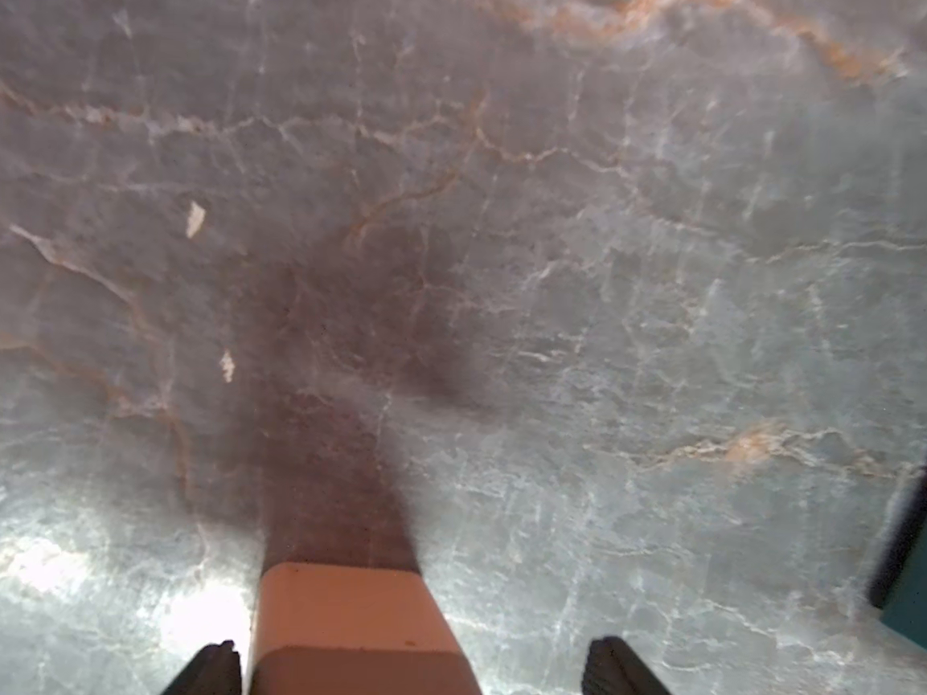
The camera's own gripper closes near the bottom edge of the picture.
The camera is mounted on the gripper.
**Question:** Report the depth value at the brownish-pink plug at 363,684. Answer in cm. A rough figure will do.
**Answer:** 9

